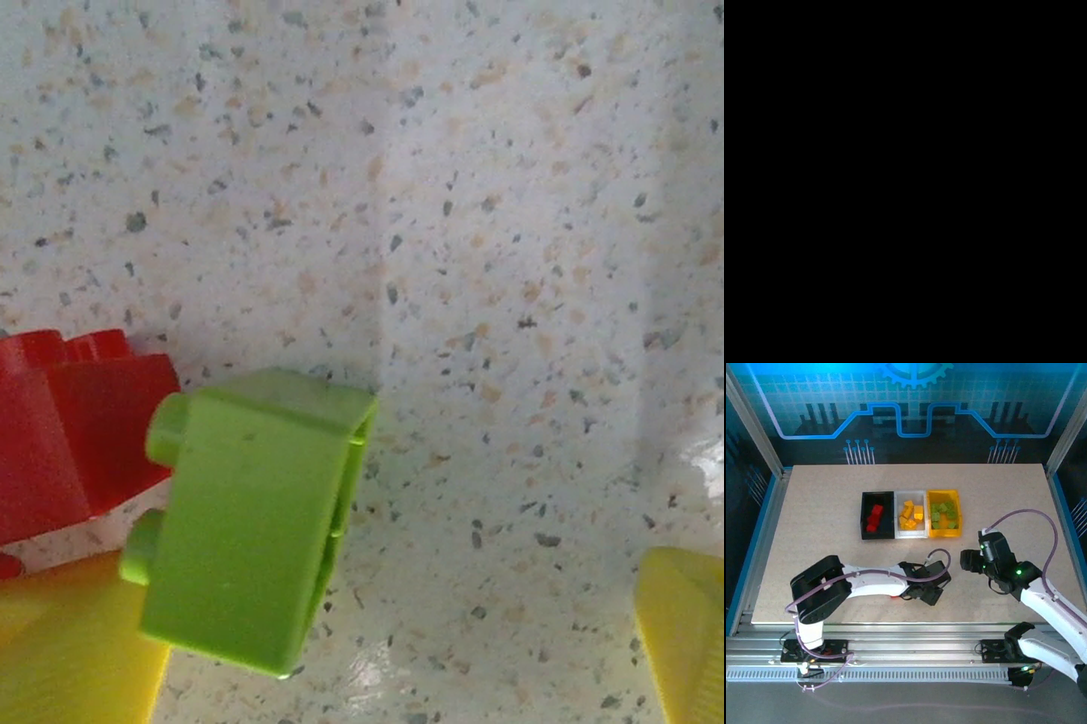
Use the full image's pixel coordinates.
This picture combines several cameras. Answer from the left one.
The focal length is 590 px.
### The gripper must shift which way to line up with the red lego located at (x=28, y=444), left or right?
left

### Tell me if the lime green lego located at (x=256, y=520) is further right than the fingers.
Nope.

